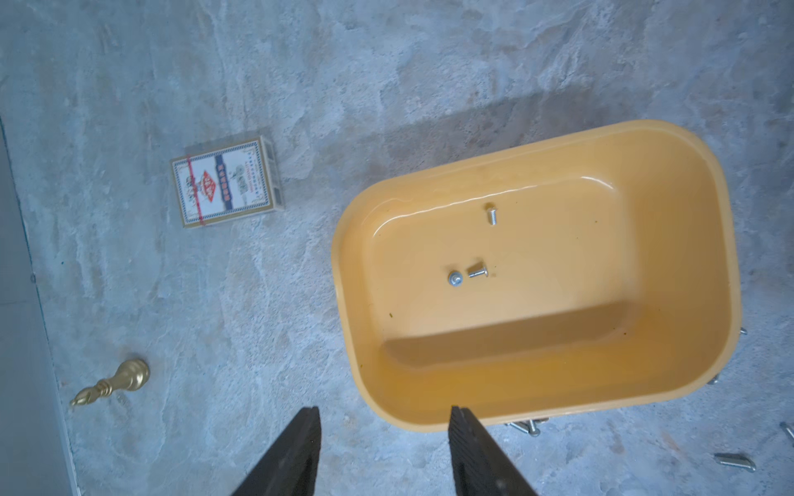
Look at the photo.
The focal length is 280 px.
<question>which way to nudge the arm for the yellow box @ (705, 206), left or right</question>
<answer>Right, I think.</answer>
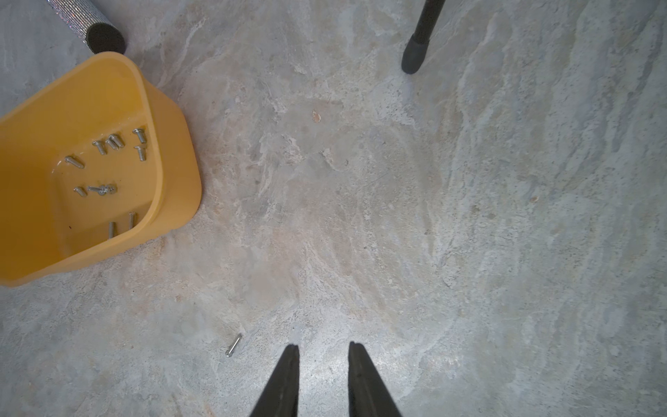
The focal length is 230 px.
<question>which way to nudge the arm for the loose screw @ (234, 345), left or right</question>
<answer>Left, I think.</answer>
